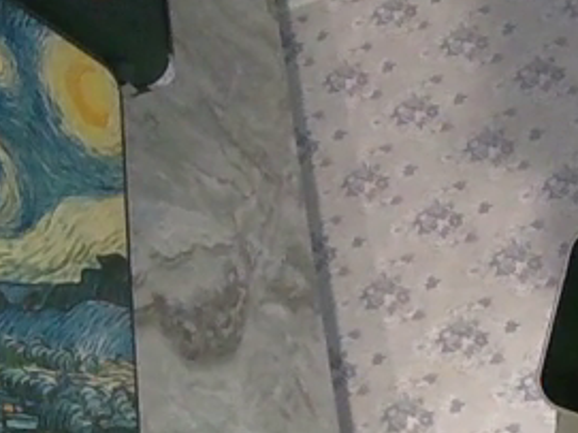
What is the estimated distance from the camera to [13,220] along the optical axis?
28.6 cm

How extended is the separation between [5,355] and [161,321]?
0.240m

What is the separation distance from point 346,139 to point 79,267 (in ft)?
1.901

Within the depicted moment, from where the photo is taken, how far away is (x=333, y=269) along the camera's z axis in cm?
83.6

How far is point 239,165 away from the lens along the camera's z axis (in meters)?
0.659

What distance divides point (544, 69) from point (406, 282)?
0.249 metres

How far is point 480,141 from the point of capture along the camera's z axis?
80.3cm

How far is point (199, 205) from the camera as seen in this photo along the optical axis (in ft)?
1.921

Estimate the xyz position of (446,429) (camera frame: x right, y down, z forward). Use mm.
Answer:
(143, 193, 750)

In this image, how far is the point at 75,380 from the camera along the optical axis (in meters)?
0.292

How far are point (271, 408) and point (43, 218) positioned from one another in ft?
1.113

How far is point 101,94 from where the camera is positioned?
0.350 m

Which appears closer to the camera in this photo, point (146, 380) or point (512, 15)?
point (146, 380)

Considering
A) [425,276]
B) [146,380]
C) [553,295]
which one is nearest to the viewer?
[146,380]

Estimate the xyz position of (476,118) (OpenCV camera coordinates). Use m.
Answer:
(0.185, -0.097, 0.811)

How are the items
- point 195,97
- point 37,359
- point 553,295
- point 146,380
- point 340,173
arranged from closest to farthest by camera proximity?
point 37,359
point 146,380
point 195,97
point 553,295
point 340,173

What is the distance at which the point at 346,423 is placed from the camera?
78.0 cm

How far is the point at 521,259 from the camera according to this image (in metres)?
0.757

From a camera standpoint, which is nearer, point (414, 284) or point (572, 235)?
point (572, 235)

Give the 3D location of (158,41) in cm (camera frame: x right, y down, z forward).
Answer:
(-6.5, -9.0, 44.4)

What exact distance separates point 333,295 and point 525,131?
24.7 cm

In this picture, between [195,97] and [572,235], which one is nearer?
[195,97]

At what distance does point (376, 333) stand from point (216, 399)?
290 mm
